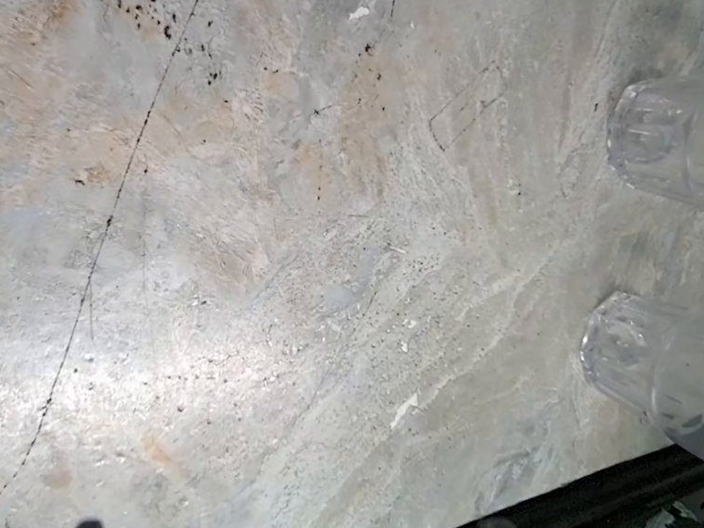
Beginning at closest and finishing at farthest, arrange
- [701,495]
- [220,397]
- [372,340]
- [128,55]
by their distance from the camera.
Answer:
[128,55]
[220,397]
[372,340]
[701,495]

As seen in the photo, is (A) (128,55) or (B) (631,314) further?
(B) (631,314)

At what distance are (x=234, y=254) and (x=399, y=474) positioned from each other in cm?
16.7

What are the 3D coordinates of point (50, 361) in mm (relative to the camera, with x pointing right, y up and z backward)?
(-126, -37, -252)

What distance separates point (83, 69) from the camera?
0.23 m

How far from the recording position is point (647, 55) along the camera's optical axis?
1.348 feet

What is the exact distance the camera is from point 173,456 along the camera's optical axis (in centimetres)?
29.4

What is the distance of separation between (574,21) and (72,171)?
0.29m

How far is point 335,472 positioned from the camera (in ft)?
1.15

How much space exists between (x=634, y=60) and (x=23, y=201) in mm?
365

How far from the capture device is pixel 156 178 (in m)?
0.26

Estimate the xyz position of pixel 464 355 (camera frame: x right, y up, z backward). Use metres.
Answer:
(0.064, -0.049, -0.383)

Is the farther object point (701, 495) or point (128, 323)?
point (701, 495)

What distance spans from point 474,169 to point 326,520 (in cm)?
19.7

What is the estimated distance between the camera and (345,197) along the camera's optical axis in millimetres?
311

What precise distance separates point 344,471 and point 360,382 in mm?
48

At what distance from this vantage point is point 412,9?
306 mm

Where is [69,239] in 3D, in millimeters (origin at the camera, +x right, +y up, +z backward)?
(-116, 9, -244)

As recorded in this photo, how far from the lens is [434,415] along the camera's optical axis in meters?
0.38

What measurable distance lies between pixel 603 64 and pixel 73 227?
321 millimetres

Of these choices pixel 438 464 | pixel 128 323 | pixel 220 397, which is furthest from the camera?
pixel 438 464

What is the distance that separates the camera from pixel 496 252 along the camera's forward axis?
1.239 feet

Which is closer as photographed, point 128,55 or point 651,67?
point 128,55
